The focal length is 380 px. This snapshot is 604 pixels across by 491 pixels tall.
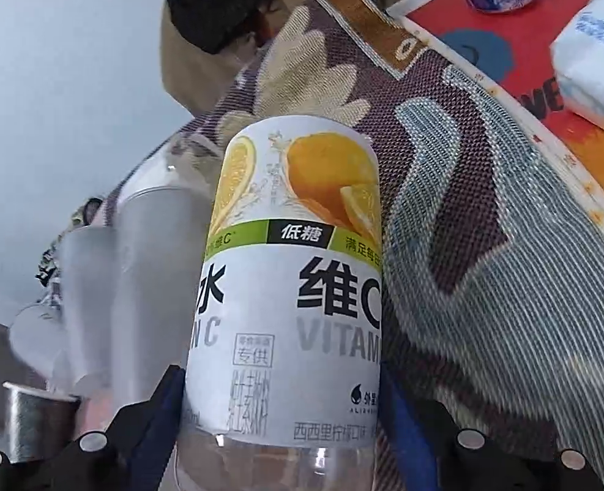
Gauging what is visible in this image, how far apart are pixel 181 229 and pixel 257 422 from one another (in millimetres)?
160

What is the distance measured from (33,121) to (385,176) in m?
1.813

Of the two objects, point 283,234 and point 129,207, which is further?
point 129,207

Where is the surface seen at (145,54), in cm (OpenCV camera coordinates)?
(-64.3, -82.1, 134.9)

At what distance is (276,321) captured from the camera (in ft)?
0.311

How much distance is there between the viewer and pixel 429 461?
68 mm

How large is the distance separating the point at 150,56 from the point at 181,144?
1381mm

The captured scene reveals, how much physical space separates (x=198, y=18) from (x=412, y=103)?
691 millimetres

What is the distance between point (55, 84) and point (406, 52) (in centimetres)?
165.8

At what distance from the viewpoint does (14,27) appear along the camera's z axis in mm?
1031

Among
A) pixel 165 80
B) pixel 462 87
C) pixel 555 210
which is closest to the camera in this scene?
pixel 555 210

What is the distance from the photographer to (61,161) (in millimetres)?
1558

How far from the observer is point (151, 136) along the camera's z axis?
163.8 centimetres

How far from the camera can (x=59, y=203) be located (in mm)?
1716

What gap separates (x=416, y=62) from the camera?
0.796 feet

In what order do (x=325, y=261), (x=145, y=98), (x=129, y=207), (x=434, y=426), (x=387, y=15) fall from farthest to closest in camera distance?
1. (x=145, y=98)
2. (x=387, y=15)
3. (x=129, y=207)
4. (x=325, y=261)
5. (x=434, y=426)

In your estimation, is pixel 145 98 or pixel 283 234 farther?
pixel 145 98

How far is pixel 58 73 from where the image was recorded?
4.136 feet

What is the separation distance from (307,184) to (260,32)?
2.489ft

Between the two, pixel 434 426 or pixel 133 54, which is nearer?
pixel 434 426

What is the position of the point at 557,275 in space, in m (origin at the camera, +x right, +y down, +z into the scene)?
(0.106, 0.010, 0.130)

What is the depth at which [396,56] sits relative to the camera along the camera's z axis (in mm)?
263

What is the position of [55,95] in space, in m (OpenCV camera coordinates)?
(-1.082, -0.698, 1.324)
